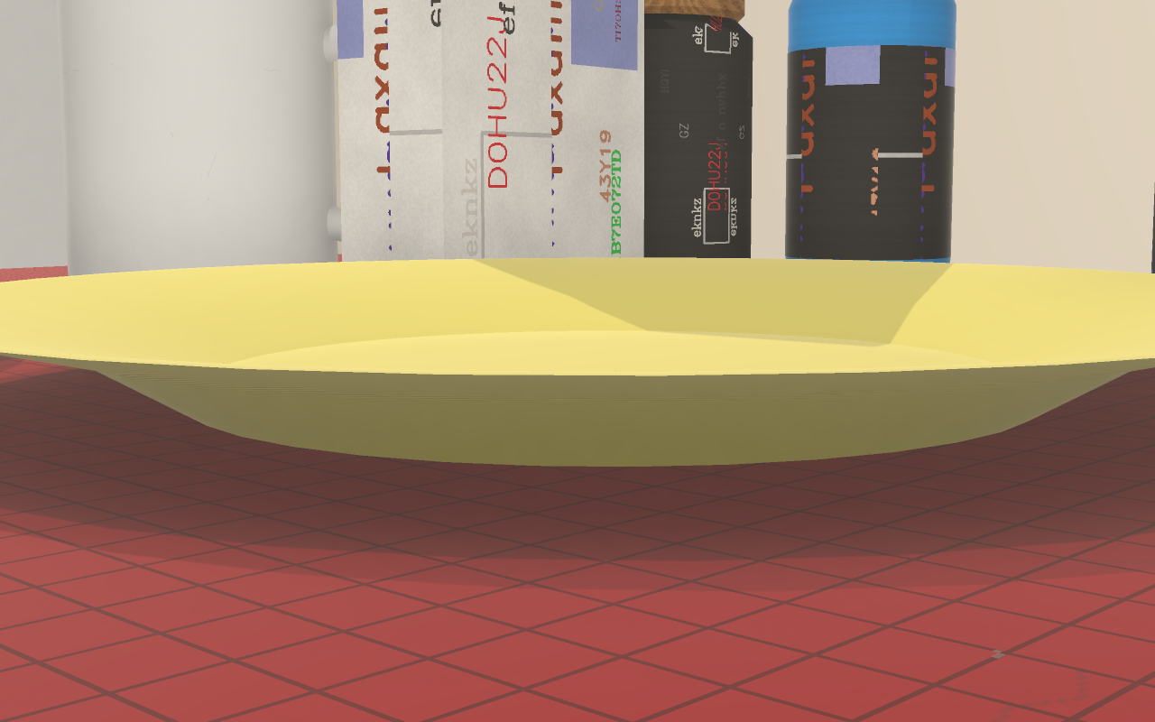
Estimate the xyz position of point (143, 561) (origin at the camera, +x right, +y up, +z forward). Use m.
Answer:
(-0.040, -0.018, 0.141)

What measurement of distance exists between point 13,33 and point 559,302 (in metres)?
4.273

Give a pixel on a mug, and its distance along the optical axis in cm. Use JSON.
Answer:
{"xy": [198, 134], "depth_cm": 42.6}

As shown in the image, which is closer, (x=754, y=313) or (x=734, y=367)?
(x=734, y=367)

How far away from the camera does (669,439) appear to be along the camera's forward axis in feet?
0.589

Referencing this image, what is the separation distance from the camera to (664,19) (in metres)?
0.456

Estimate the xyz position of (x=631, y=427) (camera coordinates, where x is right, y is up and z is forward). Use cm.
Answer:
(0.6, -0.8, 17.6)

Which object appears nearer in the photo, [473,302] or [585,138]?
[473,302]

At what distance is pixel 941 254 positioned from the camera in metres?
0.398

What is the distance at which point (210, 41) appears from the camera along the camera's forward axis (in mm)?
424

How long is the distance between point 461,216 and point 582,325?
0.072 metres

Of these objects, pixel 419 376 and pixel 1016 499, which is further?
pixel 1016 499

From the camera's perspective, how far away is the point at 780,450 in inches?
7.36

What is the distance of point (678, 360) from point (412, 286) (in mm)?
90

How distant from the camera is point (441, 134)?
0.374 m

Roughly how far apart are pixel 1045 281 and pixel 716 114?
0.570 ft

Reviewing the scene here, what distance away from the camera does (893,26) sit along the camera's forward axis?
0.384 metres

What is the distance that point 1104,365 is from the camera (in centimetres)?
15.7
